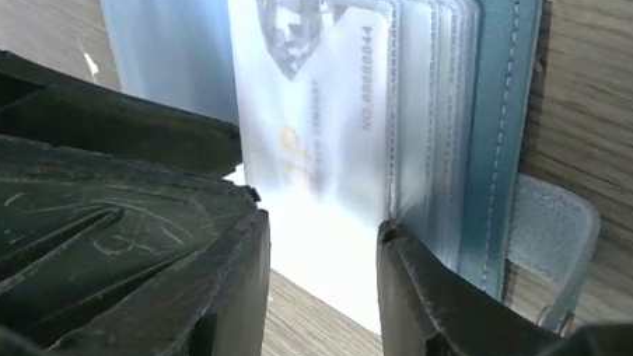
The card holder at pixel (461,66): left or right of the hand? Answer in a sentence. To line up with the card holder at pixel (461,66), the gripper must shift right.
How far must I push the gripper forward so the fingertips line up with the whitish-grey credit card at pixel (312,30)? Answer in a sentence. Counting only the direction the gripper points, the whitish-grey credit card at pixel (312,30) is ahead of the jaw tips by 3.2 centimetres.
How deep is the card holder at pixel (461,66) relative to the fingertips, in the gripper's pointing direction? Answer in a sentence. Along the gripper's pointing direction, the card holder at pixel (461,66) lies ahead of the fingertips by 1.1 centimetres.
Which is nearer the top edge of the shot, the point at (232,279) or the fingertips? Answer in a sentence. The fingertips are nearer the top of the shot than the point at (232,279).
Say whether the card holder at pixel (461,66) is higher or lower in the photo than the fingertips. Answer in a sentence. The card holder at pixel (461,66) is higher in the photo.
